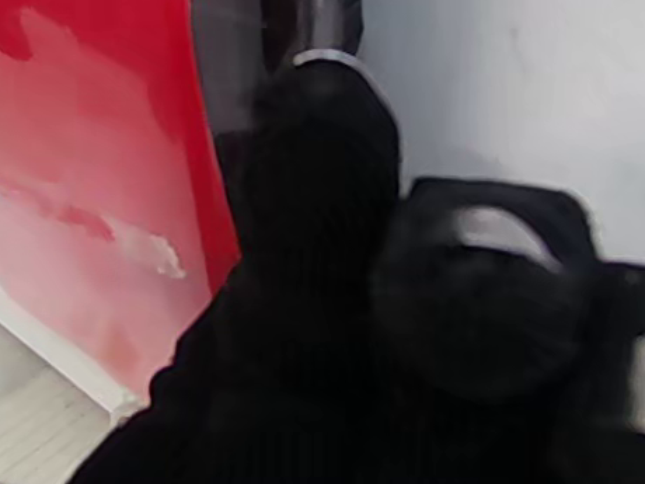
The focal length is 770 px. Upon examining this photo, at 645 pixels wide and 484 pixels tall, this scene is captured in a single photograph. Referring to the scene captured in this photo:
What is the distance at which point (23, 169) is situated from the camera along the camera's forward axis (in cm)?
17.6

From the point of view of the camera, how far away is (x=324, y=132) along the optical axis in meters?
0.089

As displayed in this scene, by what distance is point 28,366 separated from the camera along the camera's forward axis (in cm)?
60.6

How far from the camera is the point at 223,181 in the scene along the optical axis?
0.465ft

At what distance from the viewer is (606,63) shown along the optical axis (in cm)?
14.3

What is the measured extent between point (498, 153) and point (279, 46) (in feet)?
0.185

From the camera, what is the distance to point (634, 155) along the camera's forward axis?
150 millimetres

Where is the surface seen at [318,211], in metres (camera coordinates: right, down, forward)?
(-0.001, -0.004, 0.088)

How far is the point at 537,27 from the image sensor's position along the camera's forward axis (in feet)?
0.479

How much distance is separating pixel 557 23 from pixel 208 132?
67mm

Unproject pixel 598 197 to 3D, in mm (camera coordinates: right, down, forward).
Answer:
(55, -9, 161)

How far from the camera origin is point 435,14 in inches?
6.19

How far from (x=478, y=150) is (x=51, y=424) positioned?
0.494 meters

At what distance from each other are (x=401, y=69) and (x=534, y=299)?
111 mm

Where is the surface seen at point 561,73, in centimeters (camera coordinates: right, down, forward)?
(4.5, -3.2, 14.9)

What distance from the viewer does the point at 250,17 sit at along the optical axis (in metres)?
0.136
